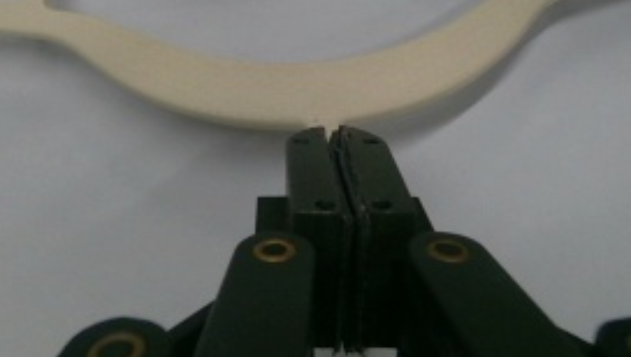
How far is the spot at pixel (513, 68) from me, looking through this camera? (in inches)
4.9 inches
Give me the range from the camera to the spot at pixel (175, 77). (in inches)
4.3 inches
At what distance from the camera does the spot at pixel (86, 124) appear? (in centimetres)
11.3 centimetres
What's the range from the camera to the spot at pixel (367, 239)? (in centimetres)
7.6 centimetres
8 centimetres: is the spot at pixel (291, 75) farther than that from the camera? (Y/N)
Y
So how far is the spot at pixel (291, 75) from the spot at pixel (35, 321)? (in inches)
3.1 inches
